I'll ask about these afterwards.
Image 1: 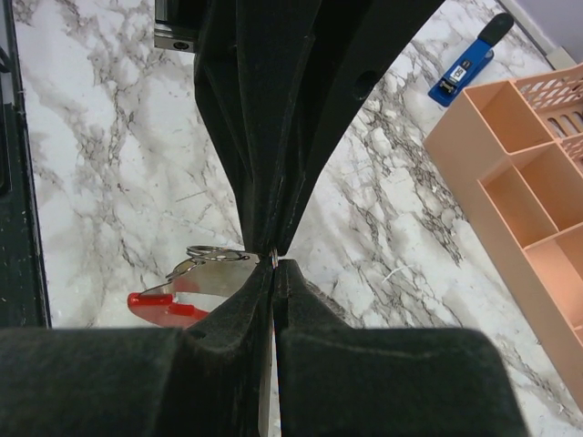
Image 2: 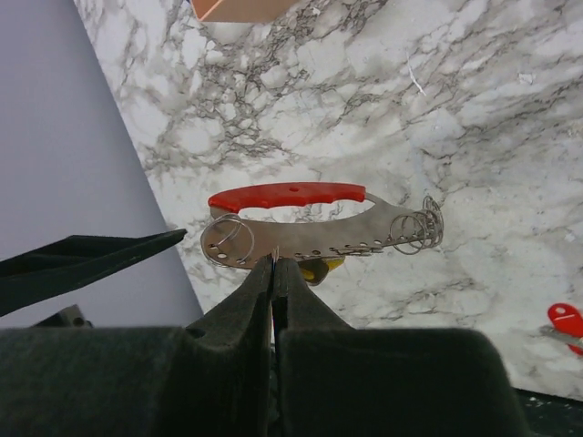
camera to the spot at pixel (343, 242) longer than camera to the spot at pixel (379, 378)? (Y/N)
Y
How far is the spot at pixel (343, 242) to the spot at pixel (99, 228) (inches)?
The spot at pixel (99, 228) lies at a distance from the spot at pixel (343, 242) of about 23.1 in.
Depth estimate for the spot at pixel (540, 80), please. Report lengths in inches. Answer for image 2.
The picture puts the spot at pixel (540, 80) at a depth of 9.7 in.
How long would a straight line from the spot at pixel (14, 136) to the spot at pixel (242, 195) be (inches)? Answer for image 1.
The spot at pixel (14, 136) and the spot at pixel (242, 195) sit about 13.4 in from each other.
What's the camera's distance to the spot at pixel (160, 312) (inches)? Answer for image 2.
Seen from the camera, the spot at pixel (160, 312) lies at a depth of 27.7 in.
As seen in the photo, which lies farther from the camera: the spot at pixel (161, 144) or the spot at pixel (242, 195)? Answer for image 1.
Comparing the spot at pixel (242, 195) and the spot at pixel (161, 144), the more distant object is the spot at pixel (161, 144).
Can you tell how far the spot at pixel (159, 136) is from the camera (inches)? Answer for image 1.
The distance from the camera to the spot at pixel (159, 136) is 15.1 in.
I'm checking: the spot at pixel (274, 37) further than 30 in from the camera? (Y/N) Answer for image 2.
N
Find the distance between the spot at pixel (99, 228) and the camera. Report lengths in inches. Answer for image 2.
The range from the camera to the spot at pixel (99, 228) is 25.3 in.
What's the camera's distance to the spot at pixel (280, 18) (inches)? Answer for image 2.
Relative to the camera, the spot at pixel (280, 18) sits at a depth of 14.3 in.
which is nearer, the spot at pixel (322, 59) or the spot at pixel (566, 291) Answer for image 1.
Of the spot at pixel (322, 59) and the spot at pixel (566, 291), the shallower in depth is the spot at pixel (322, 59).
